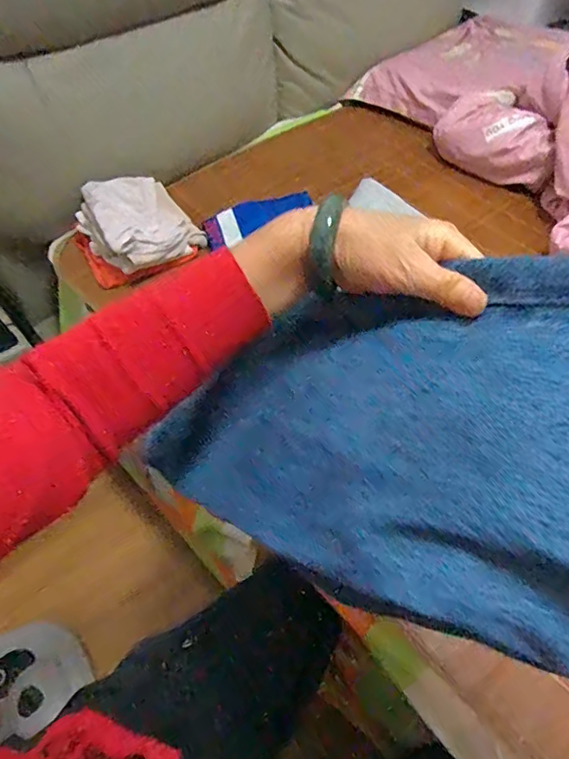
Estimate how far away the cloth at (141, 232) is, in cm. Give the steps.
Edges: (78, 230), (202, 231)
Real size ≈ 21.9 cm
Size in the image = sqrt((202 - 78)^2 + (231 - 230)^2) = 124 px
Focal length ≈ 510 px
Distance from the camera = focal length * real size / size in the image = 510 * 21.9 / 124 = 90.1 cm
